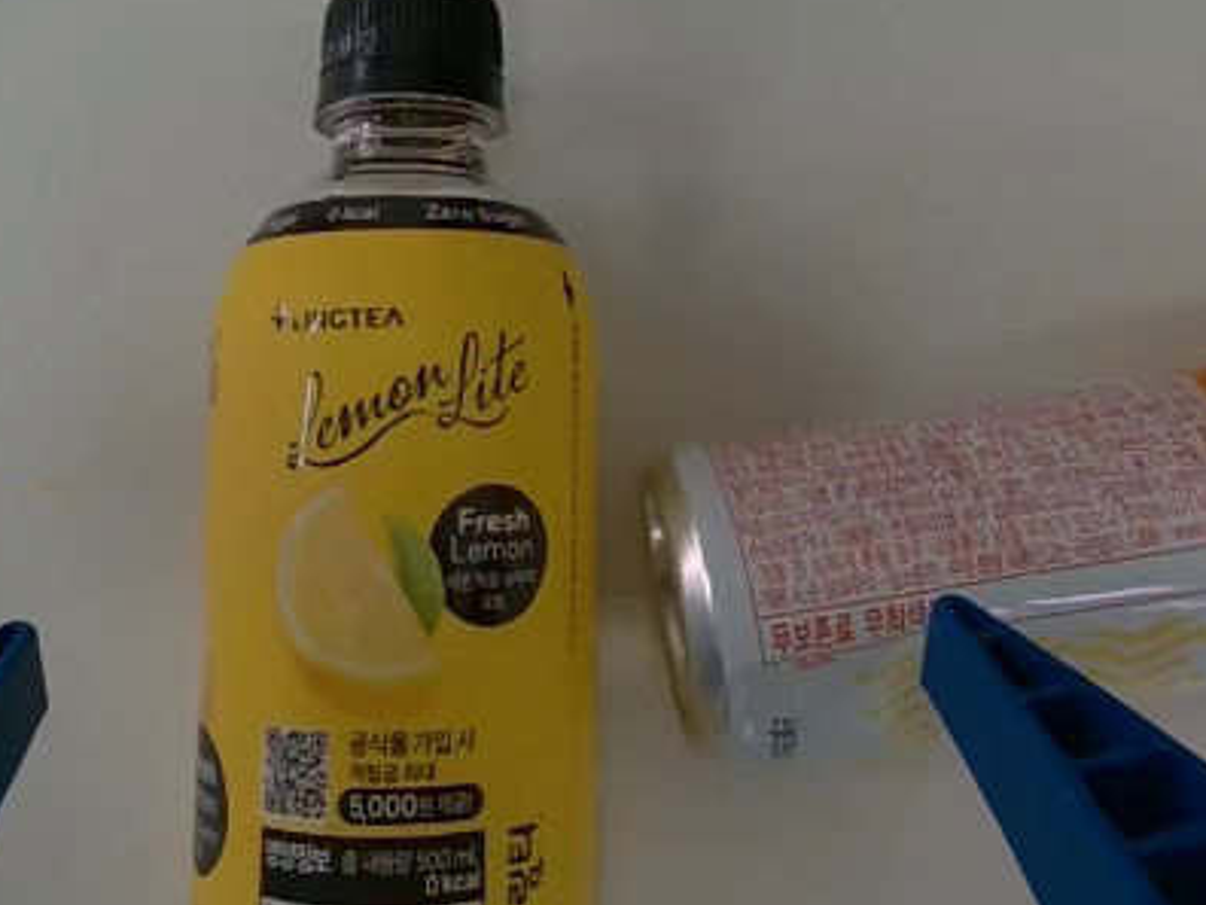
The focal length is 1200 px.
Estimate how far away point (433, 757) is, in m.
0.162
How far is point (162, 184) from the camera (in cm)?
23.4
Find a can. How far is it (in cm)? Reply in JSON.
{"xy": [808, 589], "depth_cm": 17.4}
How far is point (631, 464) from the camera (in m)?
0.225
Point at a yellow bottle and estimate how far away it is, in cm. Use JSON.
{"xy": [397, 793], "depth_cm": 16.1}
